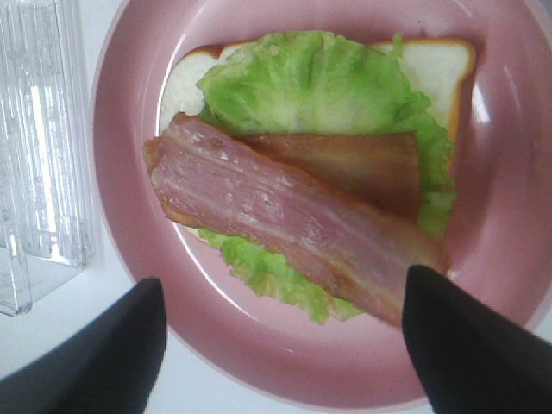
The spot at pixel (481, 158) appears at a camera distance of 6.3 in.
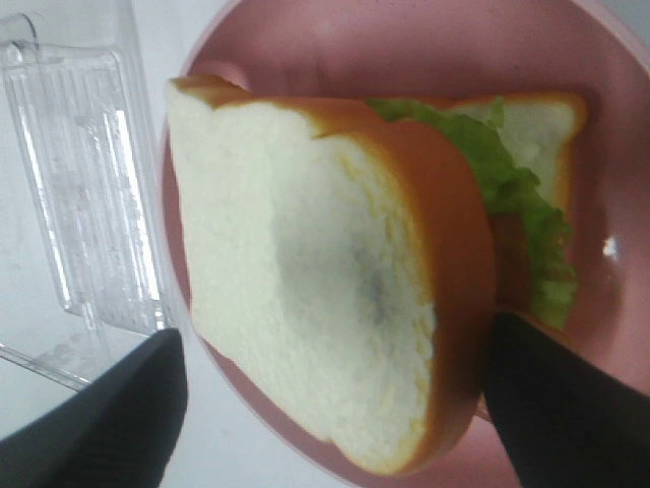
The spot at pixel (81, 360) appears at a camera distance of 12.2 in.
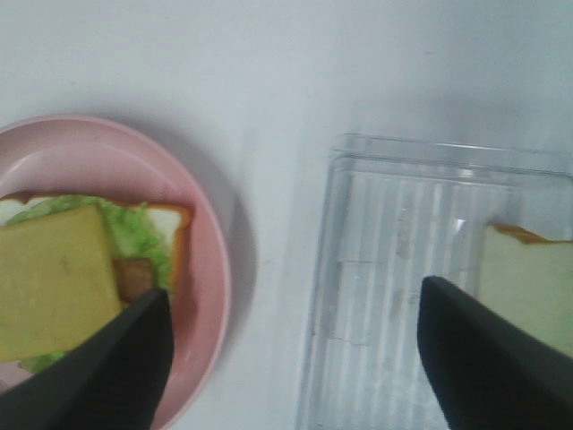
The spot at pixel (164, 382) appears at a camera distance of 4.5 in.
